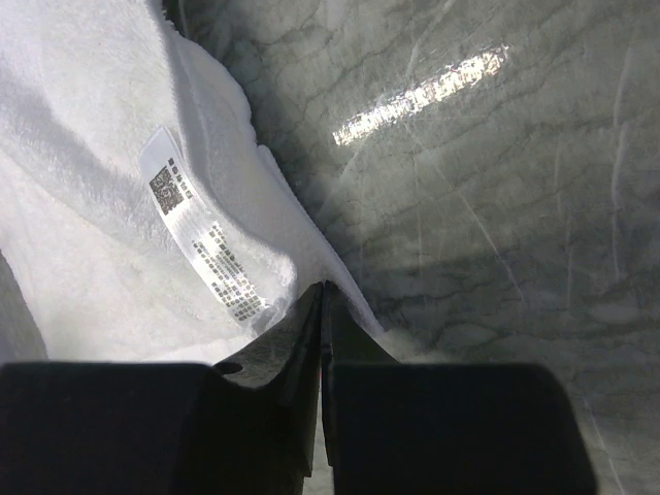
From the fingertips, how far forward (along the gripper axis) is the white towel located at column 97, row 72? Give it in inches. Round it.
3 inches forward.

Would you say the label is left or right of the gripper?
Should be left.

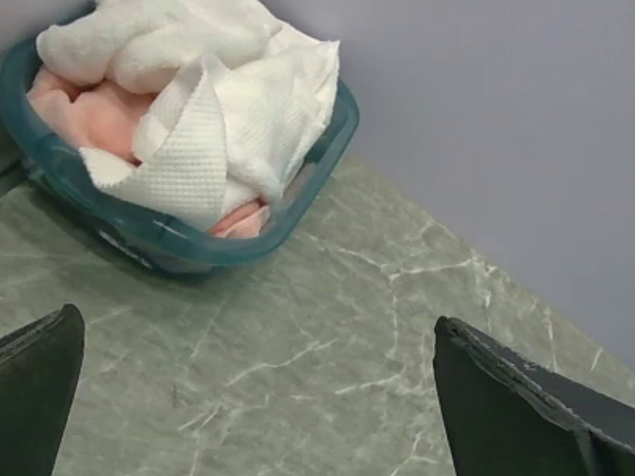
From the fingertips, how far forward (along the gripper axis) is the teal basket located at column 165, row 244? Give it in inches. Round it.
8 inches forward.

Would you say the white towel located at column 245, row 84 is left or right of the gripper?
Should be left.

